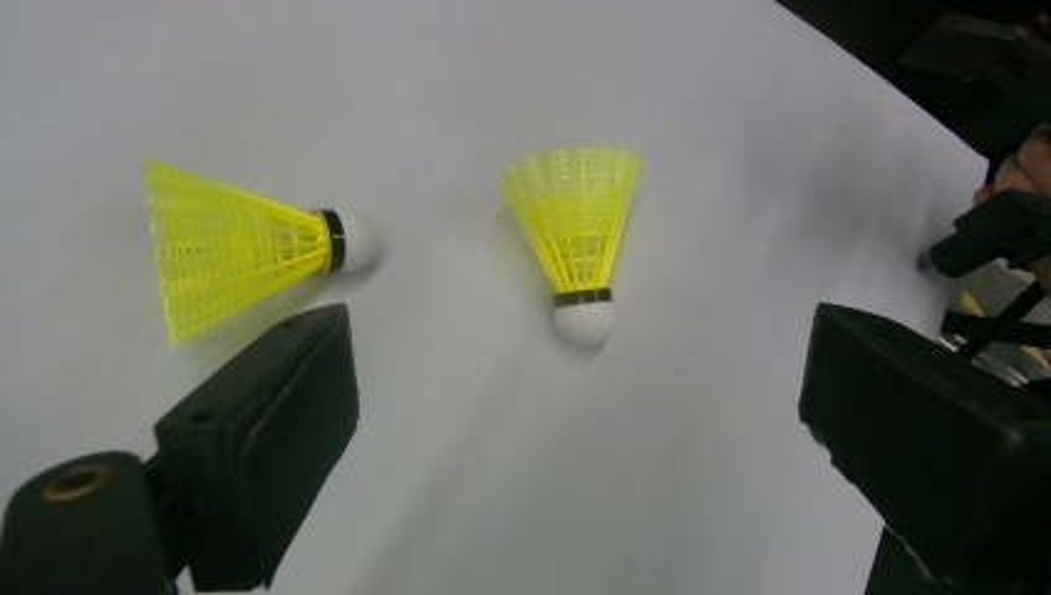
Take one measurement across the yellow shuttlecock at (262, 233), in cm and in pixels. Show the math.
Real size ≈ 7.3 cm
Opposite edges: (155, 253), (360, 216)
Size in pixels = √((360 - 155)² + (253 - 216)²) = 208 px
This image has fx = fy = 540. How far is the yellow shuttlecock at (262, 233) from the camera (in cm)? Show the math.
Distance = focal length × real size / size in pixels = 540 × 7.3 / 208 = 19.0 cm
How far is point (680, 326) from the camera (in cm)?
26.7
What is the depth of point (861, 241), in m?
0.33
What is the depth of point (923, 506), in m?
0.07
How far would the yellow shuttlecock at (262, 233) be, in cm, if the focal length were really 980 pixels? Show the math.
Distance = focal length × real size / size in pixels = 980 × 7.3 / 208 = 34.4 cm
